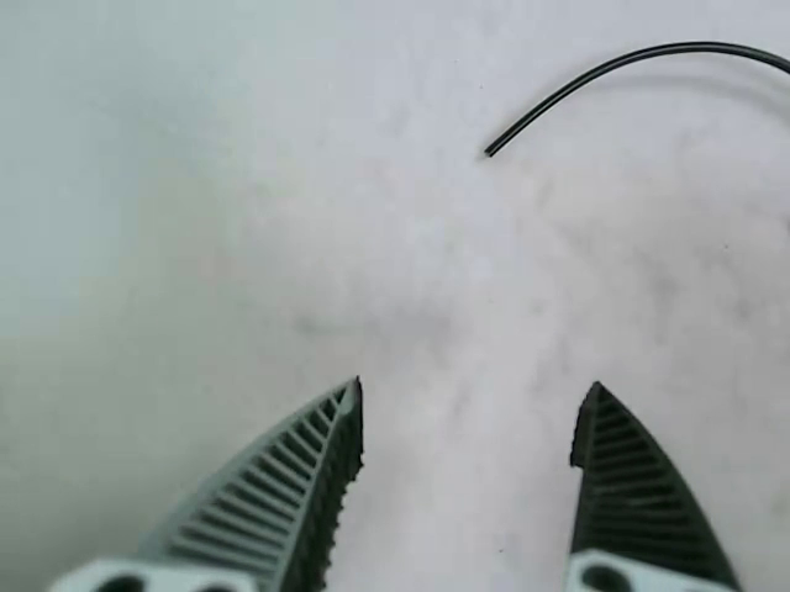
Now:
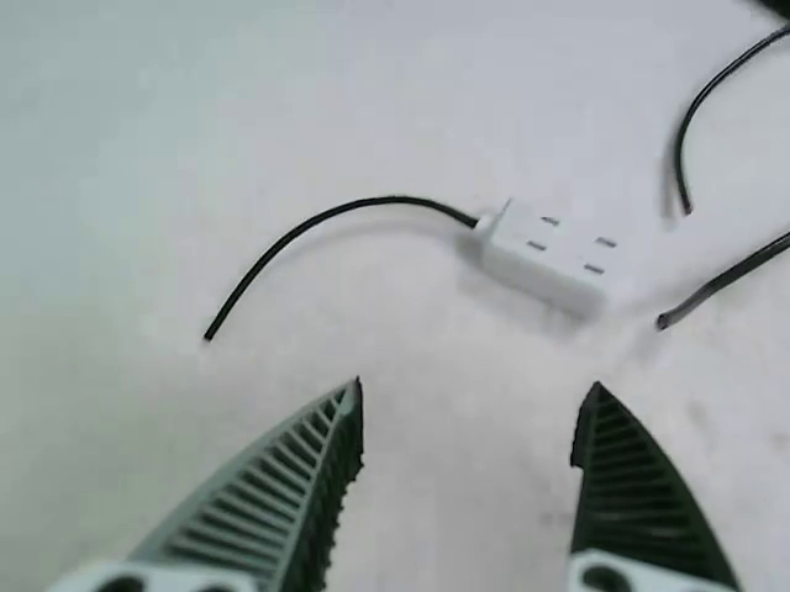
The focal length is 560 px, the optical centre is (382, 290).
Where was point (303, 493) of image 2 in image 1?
on the gripper
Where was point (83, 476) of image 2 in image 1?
[335, 255]
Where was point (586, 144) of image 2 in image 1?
out of view
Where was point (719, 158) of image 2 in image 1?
out of view
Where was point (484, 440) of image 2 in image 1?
[781, 366]
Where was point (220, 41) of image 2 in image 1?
out of view
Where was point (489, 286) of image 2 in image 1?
out of view
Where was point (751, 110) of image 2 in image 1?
out of view
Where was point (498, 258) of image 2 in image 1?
out of view
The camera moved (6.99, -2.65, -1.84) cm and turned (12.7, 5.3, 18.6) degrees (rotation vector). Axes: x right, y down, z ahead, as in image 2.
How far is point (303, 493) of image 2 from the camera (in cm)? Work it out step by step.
In image 1: it moves with the camera, so can't triangulate
Depth ≈ 9.7 cm
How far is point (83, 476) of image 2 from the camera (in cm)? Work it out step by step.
In image 1: (335, 255)
Lens distortion: small
With the camera's turn undone = (335, 255) rotated by (-12.7, -5.3, -18.6) degrees = (293, 404)
Disparity in x = 293 − 83 = 210 px
Pixels from centre = 293 − 382 = -89 px
Depth = (focal length × move right − pixels from centre × move ahead) / disparity = (560 × 6.99 − (-89) × (-1.84)) / 210 = (3914.4 − 163.76) / 210 = 3750.64 / 210 = 17.9 cm
